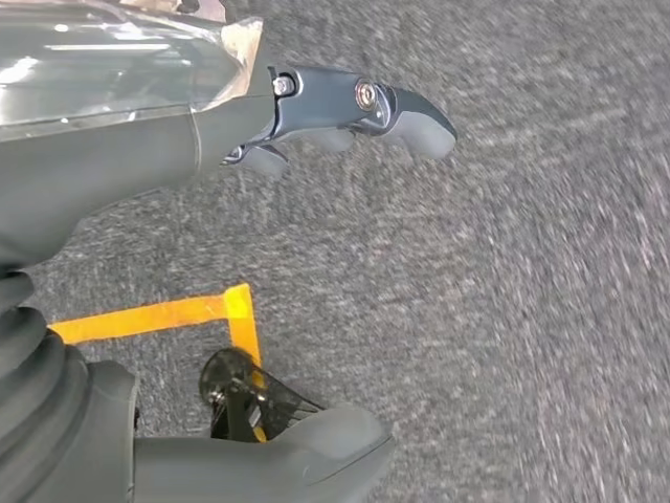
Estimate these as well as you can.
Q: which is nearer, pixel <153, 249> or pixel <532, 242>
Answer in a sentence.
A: Pixel <532, 242> is closest.
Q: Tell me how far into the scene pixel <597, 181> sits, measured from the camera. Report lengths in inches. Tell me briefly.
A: Maybe 22.8 in.
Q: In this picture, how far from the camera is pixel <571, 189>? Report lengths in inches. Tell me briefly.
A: About 23.0 in.
